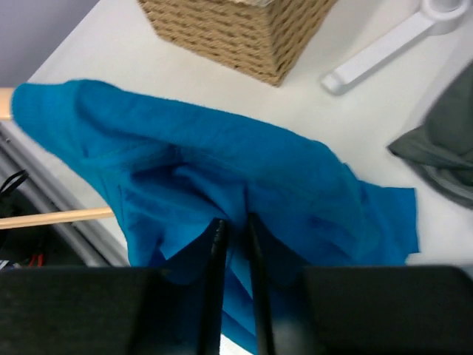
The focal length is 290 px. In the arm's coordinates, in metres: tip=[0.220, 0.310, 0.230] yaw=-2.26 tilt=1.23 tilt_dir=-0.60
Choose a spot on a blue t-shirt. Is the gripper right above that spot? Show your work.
Blue t-shirt: pixel (222, 170)
Spot straight below the gripper: (235, 218)
Error right in the picture ≈ 0.002 m
Error up in the picture ≈ 0.013 m
Picture right, in the arm's axes = (cos(yaw), sin(yaw)) = (cos(-2.26), sin(-2.26)) = (-0.636, -0.772)
Picture up, in the arm's axes = (-sin(yaw), cos(yaw)) = (0.772, -0.636)
Move = error right × picture right + error up × picture up = 0.002 × (-0.636, -0.772) + 0.013 × (0.772, -0.636) = (0.009, -0.010) m
Target = tip + move = (0.220, 0.310) + (0.009, -0.010) = (0.229, 0.300) m
Distance to move = √(0.009² + (-0.010)²) = 0.013 m
Lined up (within 0.02 m)? 0.013 < 0.02, so yes
